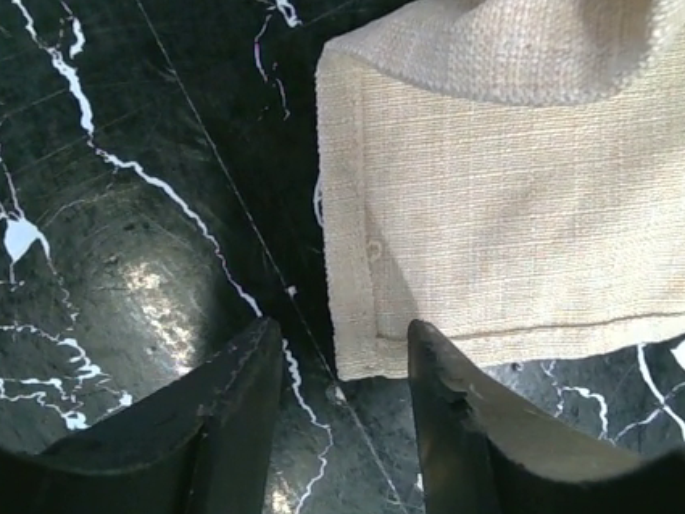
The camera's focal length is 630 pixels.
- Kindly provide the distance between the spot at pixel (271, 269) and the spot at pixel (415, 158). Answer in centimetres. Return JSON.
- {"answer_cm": 4.2}
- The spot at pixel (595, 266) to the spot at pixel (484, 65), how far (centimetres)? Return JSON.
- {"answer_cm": 7.6}
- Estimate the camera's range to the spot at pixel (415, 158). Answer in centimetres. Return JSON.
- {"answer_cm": 14.3}
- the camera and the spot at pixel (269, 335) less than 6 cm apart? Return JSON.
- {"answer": false}
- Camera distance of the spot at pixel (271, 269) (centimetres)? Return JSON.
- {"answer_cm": 14.9}
